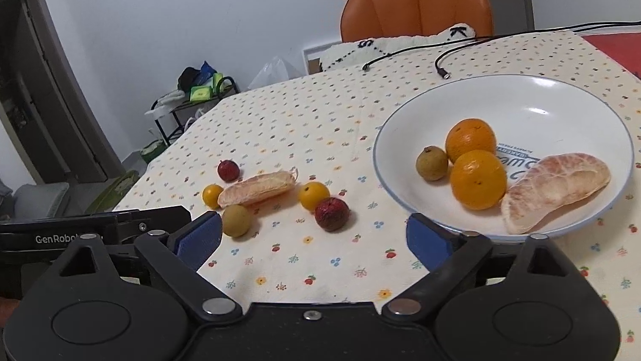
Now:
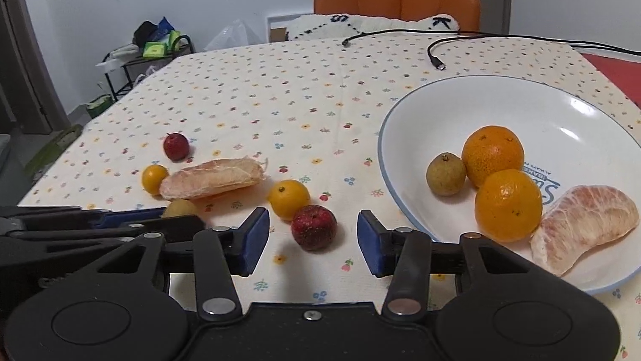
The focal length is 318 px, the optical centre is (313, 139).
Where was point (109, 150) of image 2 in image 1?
[173, 180]
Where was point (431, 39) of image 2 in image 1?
[441, 51]
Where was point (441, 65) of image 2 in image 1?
[446, 74]
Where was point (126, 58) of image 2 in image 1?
[174, 104]
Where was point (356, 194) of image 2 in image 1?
[366, 188]
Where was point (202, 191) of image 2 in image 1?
[249, 198]
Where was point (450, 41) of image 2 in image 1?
[458, 50]
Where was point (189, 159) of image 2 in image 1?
[240, 179]
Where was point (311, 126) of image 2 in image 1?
[334, 142]
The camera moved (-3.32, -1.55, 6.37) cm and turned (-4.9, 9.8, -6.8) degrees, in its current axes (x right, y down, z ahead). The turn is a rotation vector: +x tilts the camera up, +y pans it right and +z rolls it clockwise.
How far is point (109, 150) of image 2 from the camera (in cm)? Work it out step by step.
Match in image 1: (173, 180)
Lens distortion: too large to triangulate
Depth by eye ≈ 29.9 cm
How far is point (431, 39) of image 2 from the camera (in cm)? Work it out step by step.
Match in image 1: (441, 51)
Lens distortion: too large to triangulate
Depth by eye ≈ 46.1 cm
